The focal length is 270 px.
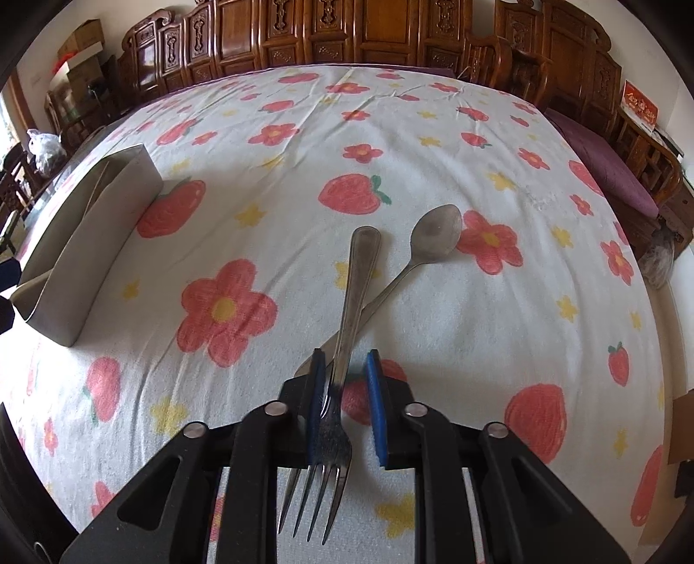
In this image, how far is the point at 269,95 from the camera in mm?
332

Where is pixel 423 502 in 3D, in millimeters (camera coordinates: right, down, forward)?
(19, 50, 47)

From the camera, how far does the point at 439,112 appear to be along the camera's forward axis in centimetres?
27.7

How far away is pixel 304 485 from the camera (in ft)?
0.33

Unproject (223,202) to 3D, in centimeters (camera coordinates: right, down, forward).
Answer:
(-10.0, -7.4, 19.6)

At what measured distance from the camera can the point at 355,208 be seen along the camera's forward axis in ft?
0.60

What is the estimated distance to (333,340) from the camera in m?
0.14

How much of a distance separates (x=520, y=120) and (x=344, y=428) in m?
0.48

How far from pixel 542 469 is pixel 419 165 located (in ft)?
0.76

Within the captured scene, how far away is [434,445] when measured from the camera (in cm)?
6.2

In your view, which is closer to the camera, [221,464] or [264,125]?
[221,464]

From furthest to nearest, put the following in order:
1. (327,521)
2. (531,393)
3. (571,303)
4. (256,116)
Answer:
1. (256,116)
2. (571,303)
3. (531,393)
4. (327,521)

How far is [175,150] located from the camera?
0.26 m

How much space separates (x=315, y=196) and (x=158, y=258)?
0.440ft

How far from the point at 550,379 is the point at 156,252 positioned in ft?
0.95

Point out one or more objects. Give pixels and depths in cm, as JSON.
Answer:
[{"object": "metal spoon", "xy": [427, 247], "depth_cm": 15.8}, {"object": "metal fork", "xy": [347, 334], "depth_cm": 13.7}]

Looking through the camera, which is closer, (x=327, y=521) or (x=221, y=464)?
(x=221, y=464)

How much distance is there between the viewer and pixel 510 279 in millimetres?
151
